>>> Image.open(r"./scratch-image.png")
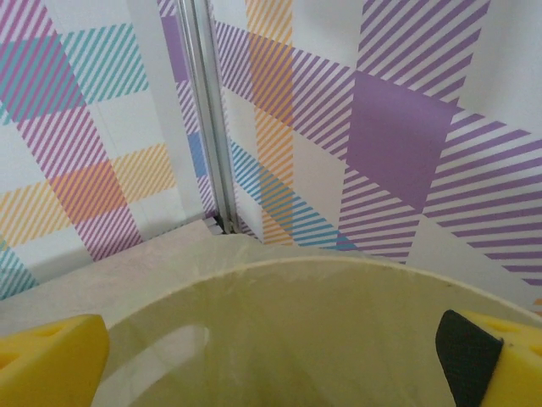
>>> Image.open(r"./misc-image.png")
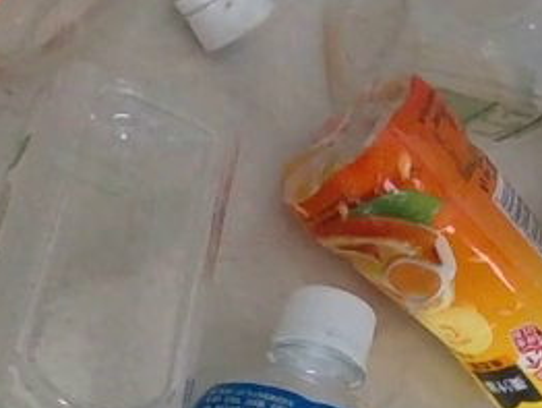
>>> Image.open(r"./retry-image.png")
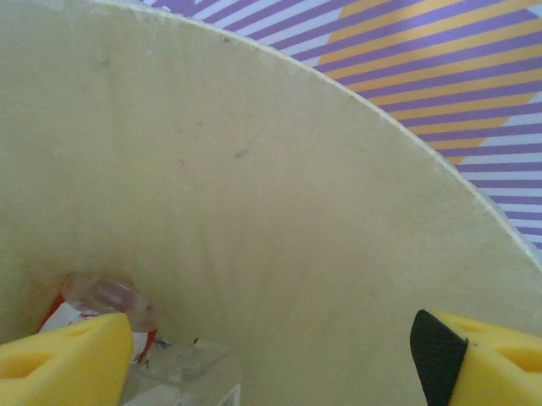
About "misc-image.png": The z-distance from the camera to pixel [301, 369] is 0.24 m.
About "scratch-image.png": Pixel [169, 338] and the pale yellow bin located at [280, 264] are 0.06 m apart.
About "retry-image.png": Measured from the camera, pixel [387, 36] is 0.15 m away.
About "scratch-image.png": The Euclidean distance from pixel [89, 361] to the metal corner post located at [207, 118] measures 0.48 m.
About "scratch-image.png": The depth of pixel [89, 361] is 0.08 m.
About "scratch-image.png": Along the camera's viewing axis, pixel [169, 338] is 0.16 m out.
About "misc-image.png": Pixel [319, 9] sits 0.35 m from the camera.
